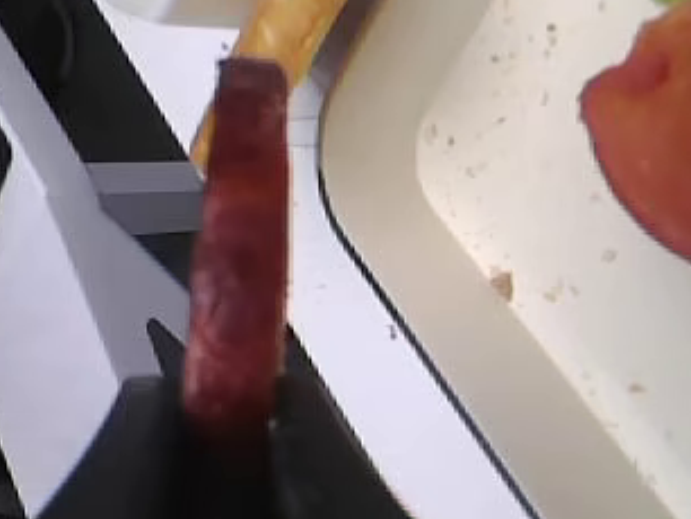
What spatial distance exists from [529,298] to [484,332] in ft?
0.043

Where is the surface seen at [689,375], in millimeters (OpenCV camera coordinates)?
(67, 22, 229)

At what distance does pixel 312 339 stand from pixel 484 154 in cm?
8.6

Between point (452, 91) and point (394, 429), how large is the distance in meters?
0.091

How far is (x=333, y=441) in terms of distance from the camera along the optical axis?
10.2 cm

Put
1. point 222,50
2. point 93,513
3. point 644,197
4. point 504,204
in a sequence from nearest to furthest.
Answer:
1. point 93,513
2. point 644,197
3. point 504,204
4. point 222,50

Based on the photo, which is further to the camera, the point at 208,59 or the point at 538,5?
the point at 208,59

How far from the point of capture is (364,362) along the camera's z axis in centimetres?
30.4

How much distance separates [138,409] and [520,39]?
0.554 ft

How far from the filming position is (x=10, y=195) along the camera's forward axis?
0.407 m

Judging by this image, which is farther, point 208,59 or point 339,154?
point 208,59

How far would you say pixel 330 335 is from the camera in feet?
1.029

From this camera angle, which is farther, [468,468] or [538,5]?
[468,468]

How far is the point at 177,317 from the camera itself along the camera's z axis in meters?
0.444

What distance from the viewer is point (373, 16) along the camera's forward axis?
9.93 inches

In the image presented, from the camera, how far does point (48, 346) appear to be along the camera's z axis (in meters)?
0.433

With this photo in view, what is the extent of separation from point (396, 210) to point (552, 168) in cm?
4.1

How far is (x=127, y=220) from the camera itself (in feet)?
1.377

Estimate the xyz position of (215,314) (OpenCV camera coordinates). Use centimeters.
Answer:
(-1.2, 0.5, 10.3)

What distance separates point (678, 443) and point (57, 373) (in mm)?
275

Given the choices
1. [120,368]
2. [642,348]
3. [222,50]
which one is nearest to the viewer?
[642,348]

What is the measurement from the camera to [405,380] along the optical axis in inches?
11.53

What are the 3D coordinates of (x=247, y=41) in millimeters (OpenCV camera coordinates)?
(-20, -45, 222)
